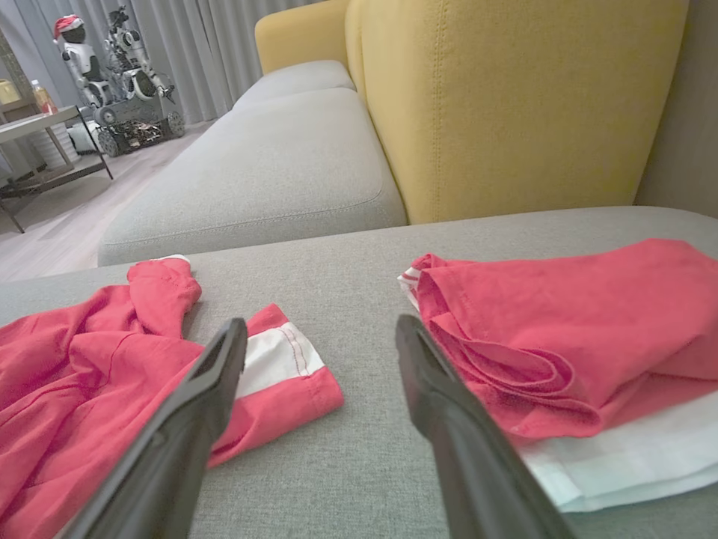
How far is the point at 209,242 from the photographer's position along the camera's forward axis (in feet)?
1.952

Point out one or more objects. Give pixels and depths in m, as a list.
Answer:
- yellow backrest (511, 96): 0.466 m
- garment (60, 390): 0.214 m
- table (9, 135): 1.568 m

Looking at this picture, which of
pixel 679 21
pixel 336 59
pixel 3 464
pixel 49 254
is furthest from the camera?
pixel 336 59

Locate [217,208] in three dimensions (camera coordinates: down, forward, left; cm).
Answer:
(-10.4, 61.7, 24.2)

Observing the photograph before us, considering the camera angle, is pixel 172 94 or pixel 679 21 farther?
pixel 172 94

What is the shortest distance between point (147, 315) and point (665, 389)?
331 millimetres

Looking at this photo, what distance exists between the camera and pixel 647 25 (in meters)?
0.435

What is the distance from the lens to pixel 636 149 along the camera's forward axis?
0.514 metres

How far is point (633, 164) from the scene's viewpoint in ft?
1.730

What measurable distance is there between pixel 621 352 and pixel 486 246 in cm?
19.1

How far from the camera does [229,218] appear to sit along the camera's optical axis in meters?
0.599

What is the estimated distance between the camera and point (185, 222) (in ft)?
1.985

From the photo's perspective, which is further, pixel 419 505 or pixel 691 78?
pixel 691 78

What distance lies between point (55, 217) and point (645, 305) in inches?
95.18

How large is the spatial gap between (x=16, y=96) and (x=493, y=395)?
11.416 ft

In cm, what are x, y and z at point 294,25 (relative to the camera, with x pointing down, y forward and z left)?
(-158.0, 246.8, 42.4)

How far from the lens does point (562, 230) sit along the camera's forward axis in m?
0.384

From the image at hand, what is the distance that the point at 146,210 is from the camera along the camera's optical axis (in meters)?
0.642
